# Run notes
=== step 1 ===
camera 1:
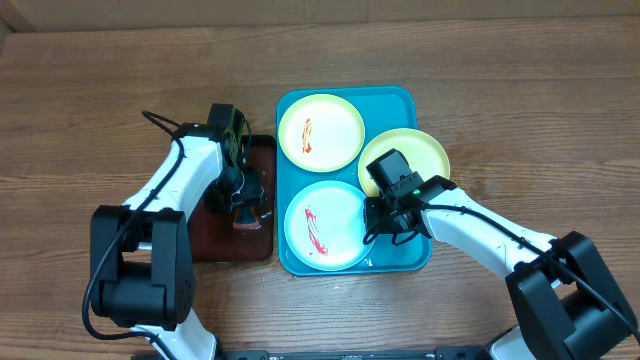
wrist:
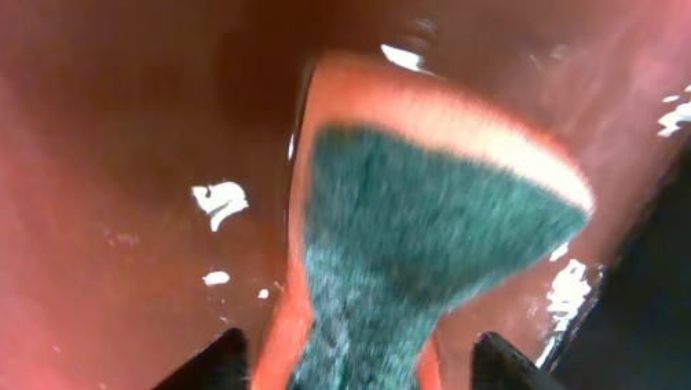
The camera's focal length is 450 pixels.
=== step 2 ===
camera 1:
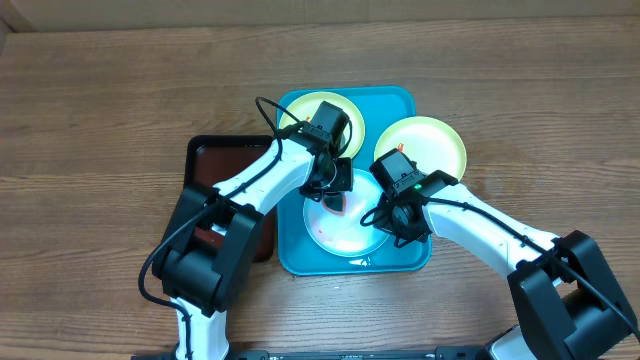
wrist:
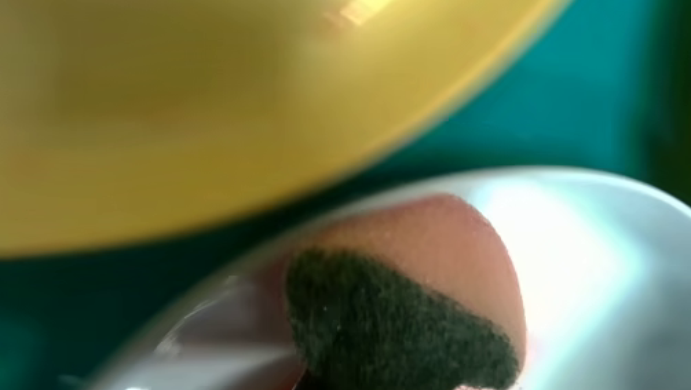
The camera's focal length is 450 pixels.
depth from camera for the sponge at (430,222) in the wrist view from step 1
About 75 millimeters.
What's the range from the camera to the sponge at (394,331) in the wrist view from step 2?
About 79 millimeters.
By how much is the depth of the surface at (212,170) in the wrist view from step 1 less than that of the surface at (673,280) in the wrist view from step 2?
26 millimeters.
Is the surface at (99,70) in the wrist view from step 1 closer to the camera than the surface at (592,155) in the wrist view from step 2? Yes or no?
Yes.
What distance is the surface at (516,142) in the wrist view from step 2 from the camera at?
About 103 millimeters.
